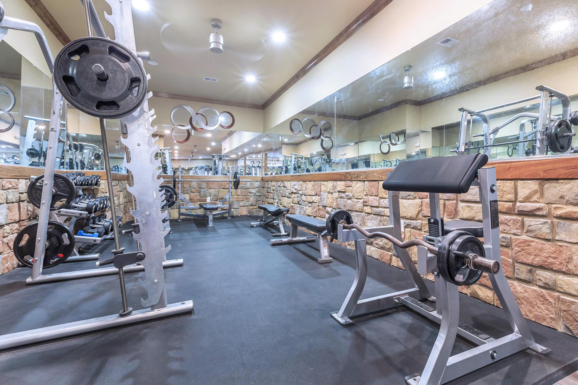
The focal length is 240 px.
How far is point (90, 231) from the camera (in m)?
2.836
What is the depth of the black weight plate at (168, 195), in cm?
373.2
